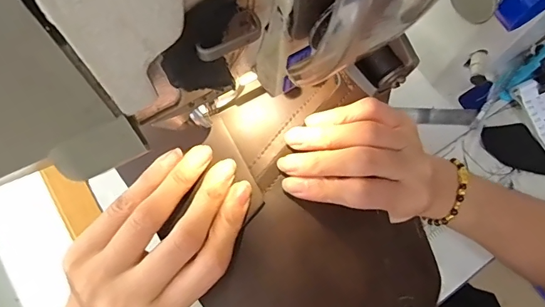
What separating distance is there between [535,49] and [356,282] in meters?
0.390

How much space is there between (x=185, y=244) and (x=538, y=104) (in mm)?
416

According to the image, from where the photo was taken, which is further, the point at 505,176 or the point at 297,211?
the point at 505,176

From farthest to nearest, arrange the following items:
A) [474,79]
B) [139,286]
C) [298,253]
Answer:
[474,79], [298,253], [139,286]

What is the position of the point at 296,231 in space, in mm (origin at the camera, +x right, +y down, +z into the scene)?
(14, 43, 235)

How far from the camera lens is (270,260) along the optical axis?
230 mm

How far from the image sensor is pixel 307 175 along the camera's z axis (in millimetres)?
234

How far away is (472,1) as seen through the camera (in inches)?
13.46

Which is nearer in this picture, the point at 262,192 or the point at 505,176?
the point at 262,192

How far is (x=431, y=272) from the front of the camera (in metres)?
0.390

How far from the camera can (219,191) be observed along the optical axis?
22.9 cm

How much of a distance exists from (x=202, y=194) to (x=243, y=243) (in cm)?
3.6

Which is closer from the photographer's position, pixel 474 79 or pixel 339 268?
pixel 339 268

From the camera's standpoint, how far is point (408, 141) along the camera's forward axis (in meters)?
0.241

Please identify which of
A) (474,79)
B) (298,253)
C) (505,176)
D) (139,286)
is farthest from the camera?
(505,176)

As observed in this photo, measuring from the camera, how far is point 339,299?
229 millimetres

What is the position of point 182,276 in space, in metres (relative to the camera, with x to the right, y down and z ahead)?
(-0.043, 0.059, 0.210)

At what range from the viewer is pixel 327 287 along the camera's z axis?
23.0cm

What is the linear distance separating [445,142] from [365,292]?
0.869 feet

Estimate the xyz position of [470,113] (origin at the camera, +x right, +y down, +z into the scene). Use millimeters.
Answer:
(222, -45, 447)

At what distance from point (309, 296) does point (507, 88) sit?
1.197ft

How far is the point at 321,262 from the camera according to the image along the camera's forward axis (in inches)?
9.15

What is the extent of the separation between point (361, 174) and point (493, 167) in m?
0.281
